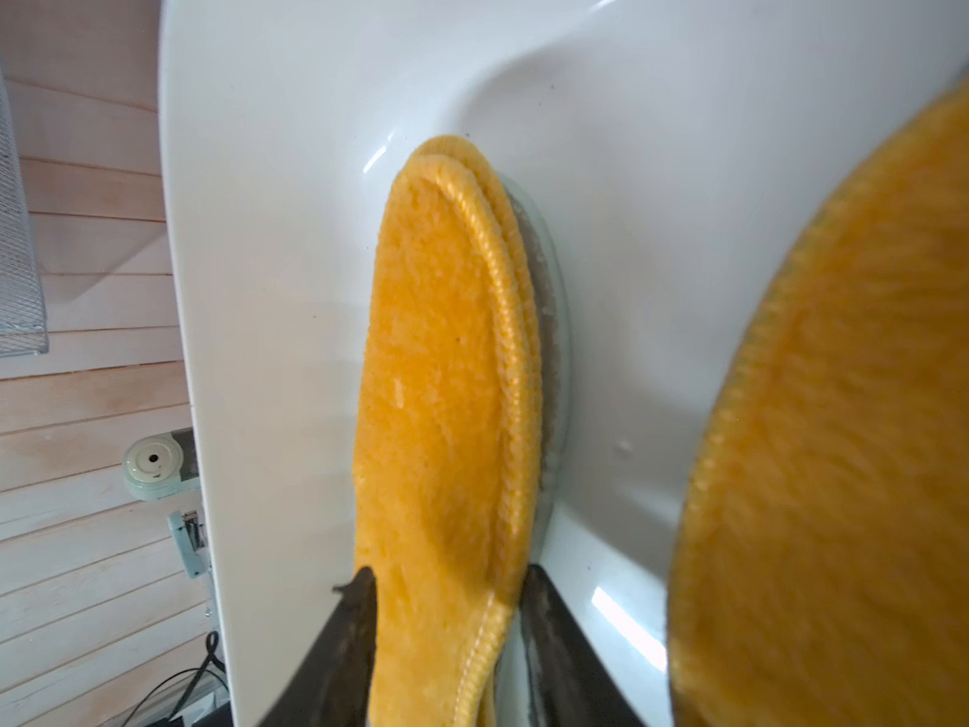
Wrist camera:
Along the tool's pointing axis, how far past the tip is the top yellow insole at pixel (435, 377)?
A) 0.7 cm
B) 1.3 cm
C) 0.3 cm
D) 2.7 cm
D
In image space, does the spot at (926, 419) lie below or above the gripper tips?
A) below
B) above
B
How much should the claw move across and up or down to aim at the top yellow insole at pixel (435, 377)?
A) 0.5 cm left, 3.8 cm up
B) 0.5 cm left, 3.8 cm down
A
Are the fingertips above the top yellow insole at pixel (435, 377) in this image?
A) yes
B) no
B
